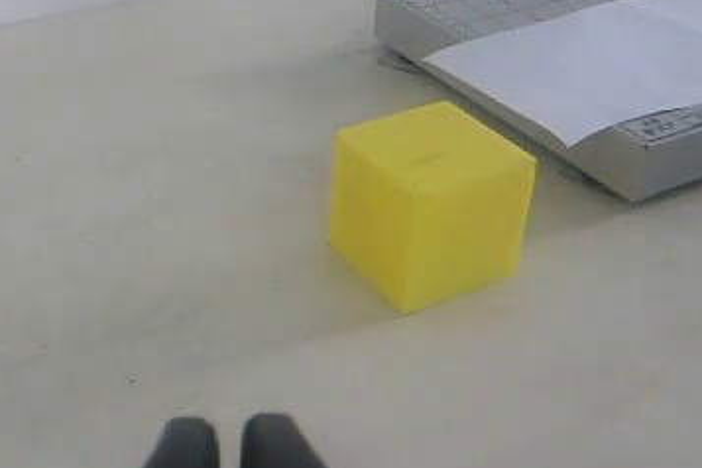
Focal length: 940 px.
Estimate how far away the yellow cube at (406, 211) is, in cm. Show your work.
Physical size ~ 9.1 cm
Edges: (328, 234), (533, 176)
Size in pixels = sqrt((533 - 328)**2 + (234 - 176)**2) = 213 px
Distance from the camera = focal length * physical size / size in pixels = 940 * 9.1 / 213 = 40.2 cm
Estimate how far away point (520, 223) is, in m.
0.403
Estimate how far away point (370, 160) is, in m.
0.388
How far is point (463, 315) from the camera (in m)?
0.402
